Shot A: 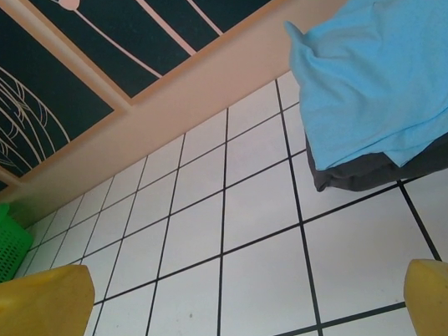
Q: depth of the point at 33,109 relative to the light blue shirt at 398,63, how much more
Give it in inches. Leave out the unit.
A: 12.4
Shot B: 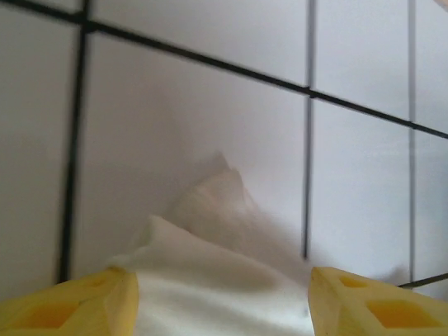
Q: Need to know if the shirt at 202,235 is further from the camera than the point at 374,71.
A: No
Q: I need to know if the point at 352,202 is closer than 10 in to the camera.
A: Yes
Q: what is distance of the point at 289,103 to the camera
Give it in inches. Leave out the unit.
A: 5.6
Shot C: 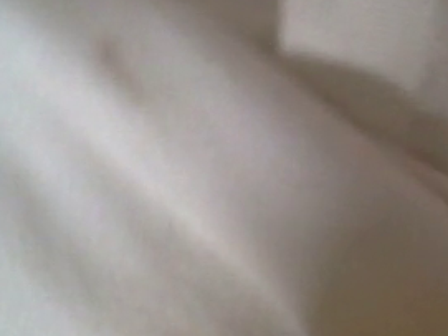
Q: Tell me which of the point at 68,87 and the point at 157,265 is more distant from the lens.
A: point at 68,87
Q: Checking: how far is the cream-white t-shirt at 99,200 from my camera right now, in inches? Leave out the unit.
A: 5.5
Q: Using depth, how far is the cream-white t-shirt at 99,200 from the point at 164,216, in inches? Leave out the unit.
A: 0.8
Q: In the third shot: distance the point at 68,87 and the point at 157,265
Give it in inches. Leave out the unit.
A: 1.8
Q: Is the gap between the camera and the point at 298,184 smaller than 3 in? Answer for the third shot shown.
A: No
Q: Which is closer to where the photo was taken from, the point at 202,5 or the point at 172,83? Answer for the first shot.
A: point at 202,5
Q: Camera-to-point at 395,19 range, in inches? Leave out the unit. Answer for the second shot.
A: 7.9
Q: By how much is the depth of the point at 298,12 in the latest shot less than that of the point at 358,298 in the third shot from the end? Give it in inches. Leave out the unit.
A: 5.4
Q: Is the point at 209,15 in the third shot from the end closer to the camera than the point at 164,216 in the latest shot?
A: No
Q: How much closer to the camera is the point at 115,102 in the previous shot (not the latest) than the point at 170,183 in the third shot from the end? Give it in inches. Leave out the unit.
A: 17.6
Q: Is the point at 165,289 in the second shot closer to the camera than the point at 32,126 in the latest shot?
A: Yes
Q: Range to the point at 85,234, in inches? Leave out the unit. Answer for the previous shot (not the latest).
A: 3.6
